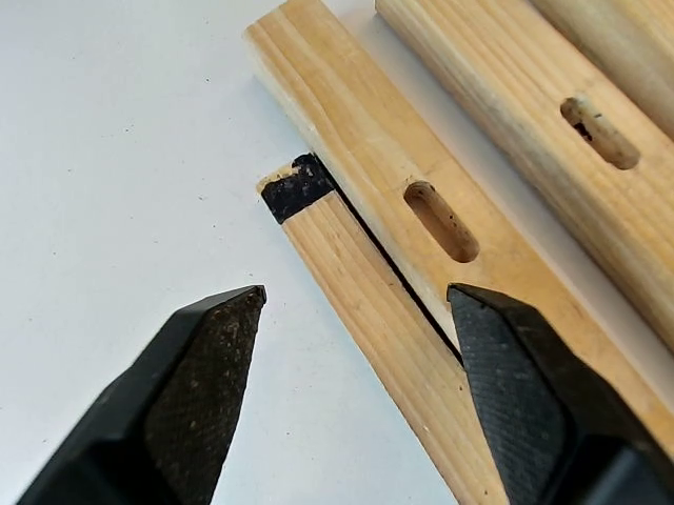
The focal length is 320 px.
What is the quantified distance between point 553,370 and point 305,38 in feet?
0.557

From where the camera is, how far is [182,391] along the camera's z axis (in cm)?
6.0

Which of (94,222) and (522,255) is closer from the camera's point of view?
(522,255)

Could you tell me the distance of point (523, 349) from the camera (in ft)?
0.204

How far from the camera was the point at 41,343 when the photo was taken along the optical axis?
0.155 m

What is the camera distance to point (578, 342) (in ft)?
0.372

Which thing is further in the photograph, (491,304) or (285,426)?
(285,426)

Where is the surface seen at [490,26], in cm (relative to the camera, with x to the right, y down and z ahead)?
(6.5, -11.0, 14.3)

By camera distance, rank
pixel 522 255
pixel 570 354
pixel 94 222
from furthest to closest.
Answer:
pixel 94 222
pixel 522 255
pixel 570 354

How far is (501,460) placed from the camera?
70mm

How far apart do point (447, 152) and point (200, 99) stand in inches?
5.49

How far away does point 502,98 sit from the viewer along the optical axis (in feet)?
0.446

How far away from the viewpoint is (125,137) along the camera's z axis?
17.6 cm

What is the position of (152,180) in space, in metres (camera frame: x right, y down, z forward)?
(-0.103, -0.049, 0.170)

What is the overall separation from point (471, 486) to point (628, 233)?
10.9 centimetres

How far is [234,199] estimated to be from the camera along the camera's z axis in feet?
0.537

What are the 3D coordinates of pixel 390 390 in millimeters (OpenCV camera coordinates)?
(17, 46, 124)

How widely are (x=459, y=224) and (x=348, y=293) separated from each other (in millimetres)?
53

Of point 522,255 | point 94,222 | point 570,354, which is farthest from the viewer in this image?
point 94,222

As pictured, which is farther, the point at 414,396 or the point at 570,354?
the point at 414,396

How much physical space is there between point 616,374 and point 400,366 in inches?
2.90

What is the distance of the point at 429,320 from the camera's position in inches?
5.07

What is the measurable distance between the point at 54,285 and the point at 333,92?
0.550 feet
